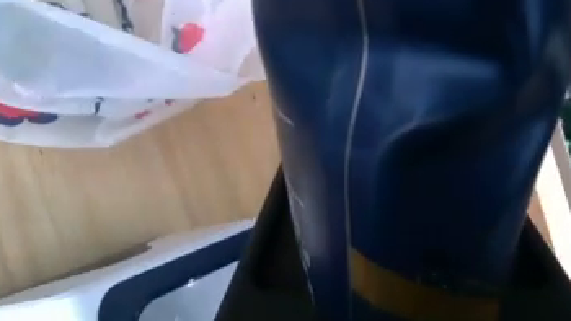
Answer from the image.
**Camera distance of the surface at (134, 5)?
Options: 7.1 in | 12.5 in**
12.5 in

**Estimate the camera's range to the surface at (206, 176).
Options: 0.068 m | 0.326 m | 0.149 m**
0.326 m

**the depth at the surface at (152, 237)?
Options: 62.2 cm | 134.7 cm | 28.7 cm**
28.7 cm

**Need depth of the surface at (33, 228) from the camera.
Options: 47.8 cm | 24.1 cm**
24.1 cm

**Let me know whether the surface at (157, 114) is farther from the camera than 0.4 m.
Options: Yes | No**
No

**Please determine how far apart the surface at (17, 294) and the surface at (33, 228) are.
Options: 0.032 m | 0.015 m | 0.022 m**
0.032 m

